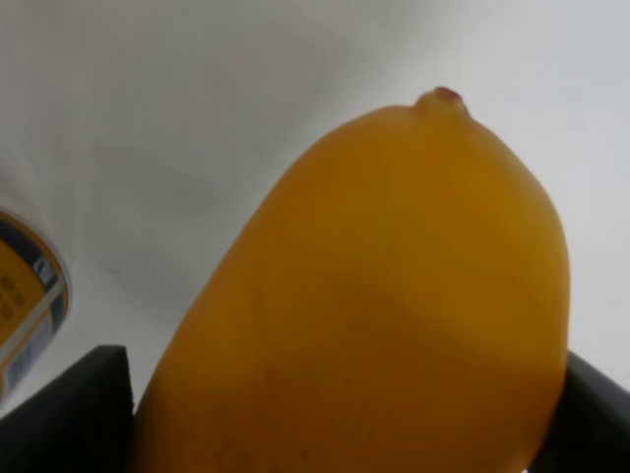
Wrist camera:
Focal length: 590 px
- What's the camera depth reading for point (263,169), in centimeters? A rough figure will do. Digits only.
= 20
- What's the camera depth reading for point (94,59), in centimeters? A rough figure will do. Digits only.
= 18
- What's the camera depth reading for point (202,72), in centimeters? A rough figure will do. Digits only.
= 18
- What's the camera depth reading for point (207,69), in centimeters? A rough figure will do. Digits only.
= 18
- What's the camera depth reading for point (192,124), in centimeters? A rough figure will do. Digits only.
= 19
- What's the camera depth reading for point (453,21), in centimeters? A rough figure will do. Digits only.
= 17
